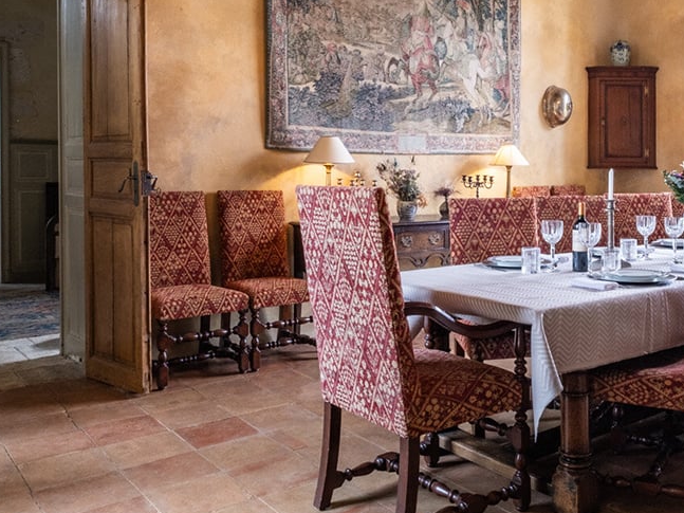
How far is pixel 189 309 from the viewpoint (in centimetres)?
422

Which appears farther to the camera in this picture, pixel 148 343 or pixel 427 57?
pixel 427 57

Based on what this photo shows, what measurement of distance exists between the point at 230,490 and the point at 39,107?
6.41m

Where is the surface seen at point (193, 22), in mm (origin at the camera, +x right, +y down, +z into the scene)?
(-871, -1445, 4608)

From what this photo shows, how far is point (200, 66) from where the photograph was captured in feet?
15.3

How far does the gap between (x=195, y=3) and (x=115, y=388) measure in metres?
2.29

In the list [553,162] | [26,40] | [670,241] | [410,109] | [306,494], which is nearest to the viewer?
[306,494]

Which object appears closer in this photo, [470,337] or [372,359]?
[372,359]

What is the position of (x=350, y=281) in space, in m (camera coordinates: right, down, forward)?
(0.04, 0.07, 2.17)

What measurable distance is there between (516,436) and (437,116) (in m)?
3.59

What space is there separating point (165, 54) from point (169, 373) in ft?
6.13

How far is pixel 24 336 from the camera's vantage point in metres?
5.57

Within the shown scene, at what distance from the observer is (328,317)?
2375mm

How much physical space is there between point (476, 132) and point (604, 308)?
12.7ft

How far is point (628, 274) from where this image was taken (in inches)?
96.9

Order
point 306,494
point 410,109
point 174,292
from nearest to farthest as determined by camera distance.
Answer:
point 306,494 → point 174,292 → point 410,109

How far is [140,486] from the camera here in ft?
9.41

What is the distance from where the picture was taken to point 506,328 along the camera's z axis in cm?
230

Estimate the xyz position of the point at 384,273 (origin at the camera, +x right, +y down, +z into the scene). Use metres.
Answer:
(0.13, 0.04, 2.00)

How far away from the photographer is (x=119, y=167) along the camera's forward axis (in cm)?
415

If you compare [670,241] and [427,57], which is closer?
[670,241]

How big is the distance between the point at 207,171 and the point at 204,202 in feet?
0.66

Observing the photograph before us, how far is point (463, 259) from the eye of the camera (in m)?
3.42
